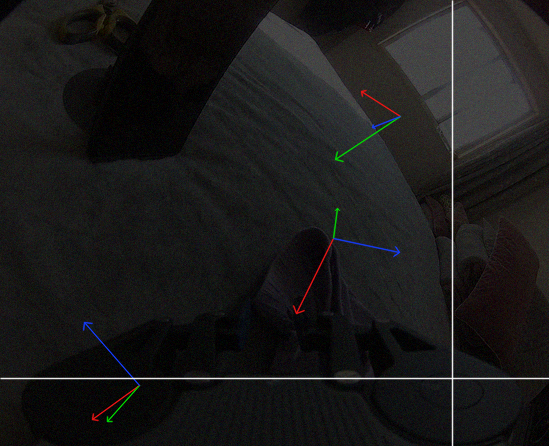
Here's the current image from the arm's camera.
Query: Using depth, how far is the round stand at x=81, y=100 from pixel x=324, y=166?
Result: 33.1 centimetres
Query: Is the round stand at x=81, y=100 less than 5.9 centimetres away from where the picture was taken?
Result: no
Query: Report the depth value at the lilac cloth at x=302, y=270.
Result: 19.5 centimetres
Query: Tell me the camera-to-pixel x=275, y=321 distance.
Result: 15.7 centimetres
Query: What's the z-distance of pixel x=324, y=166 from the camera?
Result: 37.5 centimetres
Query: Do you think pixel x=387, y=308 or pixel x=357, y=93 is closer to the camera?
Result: pixel x=387, y=308
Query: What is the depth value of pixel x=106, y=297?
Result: 9.8 centimetres
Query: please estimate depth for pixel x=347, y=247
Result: 31.8 centimetres
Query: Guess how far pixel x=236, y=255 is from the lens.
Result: 17.4 centimetres
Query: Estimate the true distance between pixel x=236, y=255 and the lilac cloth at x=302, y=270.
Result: 5.3 centimetres
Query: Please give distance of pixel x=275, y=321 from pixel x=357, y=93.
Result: 260.6 centimetres
